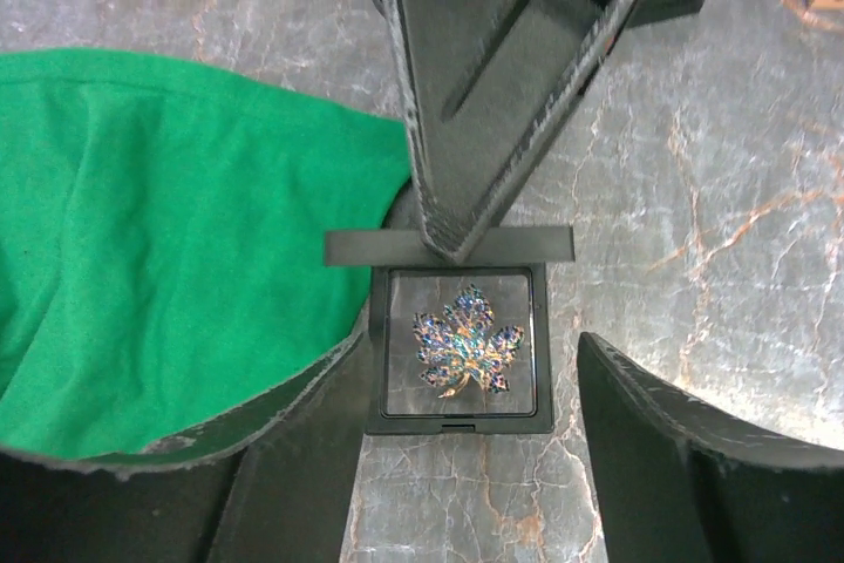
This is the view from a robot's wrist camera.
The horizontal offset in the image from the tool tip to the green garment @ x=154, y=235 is 6.3 inches left.
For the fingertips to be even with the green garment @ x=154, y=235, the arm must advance 3.8 inches.
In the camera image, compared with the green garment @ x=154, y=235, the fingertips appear lower.
